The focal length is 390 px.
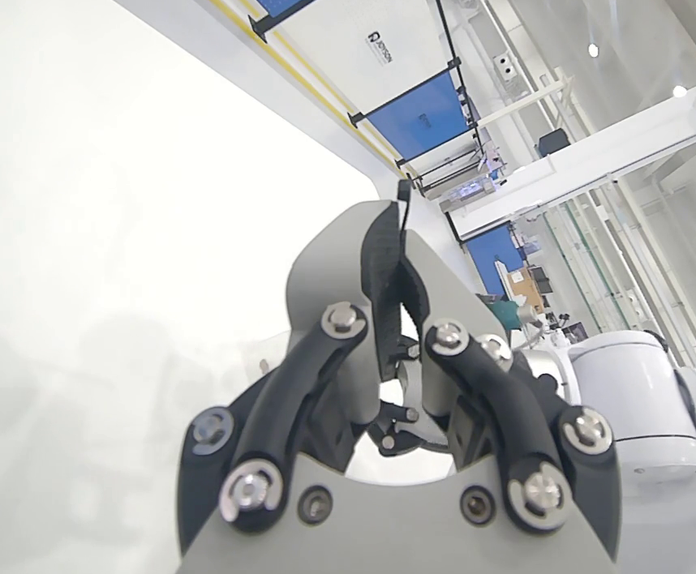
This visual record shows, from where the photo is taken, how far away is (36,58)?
0.822 feet

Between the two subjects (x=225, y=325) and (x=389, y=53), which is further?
(x=389, y=53)

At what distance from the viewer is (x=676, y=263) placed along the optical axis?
4.91m

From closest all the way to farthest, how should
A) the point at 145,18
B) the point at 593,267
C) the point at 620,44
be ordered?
the point at 145,18, the point at 620,44, the point at 593,267

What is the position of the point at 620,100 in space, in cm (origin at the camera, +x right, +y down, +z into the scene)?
(377.1, -255.5, 461.1)

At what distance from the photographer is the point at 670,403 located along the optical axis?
0.845ft

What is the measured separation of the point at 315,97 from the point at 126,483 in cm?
328.7

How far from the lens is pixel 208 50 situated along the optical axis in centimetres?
184.8

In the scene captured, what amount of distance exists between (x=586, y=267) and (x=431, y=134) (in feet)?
11.52

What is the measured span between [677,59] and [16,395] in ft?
18.87

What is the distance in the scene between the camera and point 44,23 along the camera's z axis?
261 mm

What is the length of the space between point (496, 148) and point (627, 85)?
6.339 feet

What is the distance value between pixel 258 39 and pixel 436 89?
1.84 metres

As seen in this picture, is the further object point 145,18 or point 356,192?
point 145,18

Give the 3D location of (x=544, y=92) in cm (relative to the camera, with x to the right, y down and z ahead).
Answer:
(281.1, -279.0, 494.5)

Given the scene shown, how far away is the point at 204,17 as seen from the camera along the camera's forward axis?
6.316ft

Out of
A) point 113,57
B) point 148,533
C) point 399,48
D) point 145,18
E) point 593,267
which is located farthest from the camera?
point 593,267

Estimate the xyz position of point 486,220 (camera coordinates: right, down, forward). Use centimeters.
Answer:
(222.3, -106.2, 596.6)

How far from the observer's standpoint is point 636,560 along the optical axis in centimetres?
27.1

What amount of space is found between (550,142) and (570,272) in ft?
7.08

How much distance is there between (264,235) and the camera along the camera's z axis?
43.2 cm

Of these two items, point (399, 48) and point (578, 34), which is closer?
point (399, 48)

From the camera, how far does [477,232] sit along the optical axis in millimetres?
6457
